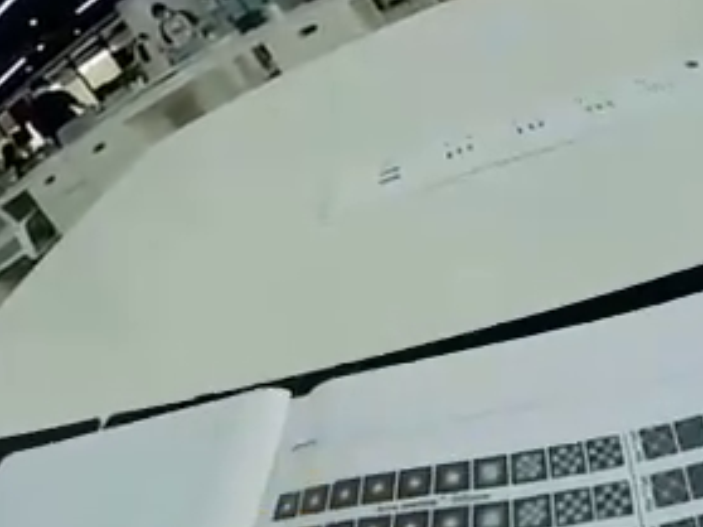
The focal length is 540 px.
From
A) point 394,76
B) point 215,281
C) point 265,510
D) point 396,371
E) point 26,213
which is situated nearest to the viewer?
point 265,510

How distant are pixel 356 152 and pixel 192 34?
19.175 ft

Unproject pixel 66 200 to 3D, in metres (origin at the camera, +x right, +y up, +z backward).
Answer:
(-1.413, 0.355, -2.410)

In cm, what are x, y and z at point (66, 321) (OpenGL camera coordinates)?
(-21.2, -4.1, -35.7)

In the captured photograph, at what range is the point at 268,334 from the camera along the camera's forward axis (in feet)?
0.73

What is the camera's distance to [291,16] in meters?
2.34

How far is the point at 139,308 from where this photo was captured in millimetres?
310

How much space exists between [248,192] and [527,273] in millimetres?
265

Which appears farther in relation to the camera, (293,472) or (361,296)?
(361,296)

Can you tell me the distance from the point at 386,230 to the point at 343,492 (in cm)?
14.8

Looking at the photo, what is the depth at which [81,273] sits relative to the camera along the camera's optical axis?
45.0cm

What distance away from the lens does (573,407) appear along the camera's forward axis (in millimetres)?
117

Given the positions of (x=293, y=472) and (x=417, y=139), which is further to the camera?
(x=417, y=139)

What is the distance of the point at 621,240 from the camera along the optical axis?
0.567 ft

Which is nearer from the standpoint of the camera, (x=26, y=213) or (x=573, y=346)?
(x=573, y=346)

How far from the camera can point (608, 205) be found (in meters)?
0.19

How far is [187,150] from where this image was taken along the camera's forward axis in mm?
680

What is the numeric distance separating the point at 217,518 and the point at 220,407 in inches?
2.04

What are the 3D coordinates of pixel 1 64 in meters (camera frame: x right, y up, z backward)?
(-3.540, 2.319, -4.543)

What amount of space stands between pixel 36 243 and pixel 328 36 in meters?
1.97

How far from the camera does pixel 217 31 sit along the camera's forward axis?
5330 mm

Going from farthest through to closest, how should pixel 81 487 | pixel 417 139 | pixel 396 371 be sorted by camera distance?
pixel 417 139, pixel 81 487, pixel 396 371

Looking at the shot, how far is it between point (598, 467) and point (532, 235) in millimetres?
111
